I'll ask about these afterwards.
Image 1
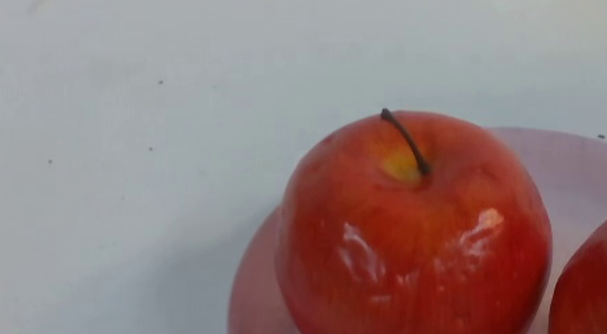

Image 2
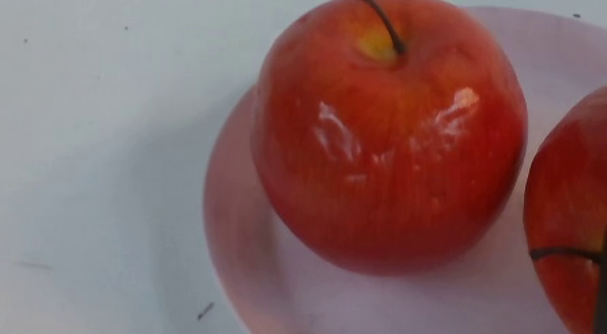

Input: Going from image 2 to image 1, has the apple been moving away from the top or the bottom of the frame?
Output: The top
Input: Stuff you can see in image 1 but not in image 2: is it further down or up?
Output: Up
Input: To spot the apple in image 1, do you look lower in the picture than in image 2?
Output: Yes
